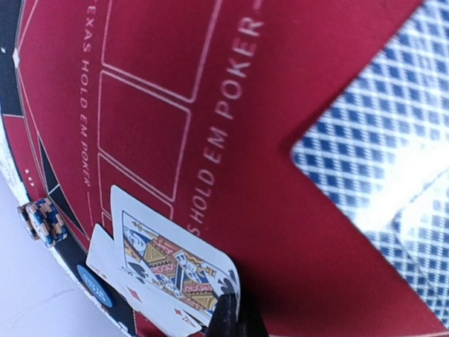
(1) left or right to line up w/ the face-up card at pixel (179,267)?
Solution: left
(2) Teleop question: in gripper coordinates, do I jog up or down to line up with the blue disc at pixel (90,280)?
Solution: down
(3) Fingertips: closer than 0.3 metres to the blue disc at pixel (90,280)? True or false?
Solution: true
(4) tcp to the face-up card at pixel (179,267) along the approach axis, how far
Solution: 0.013 metres
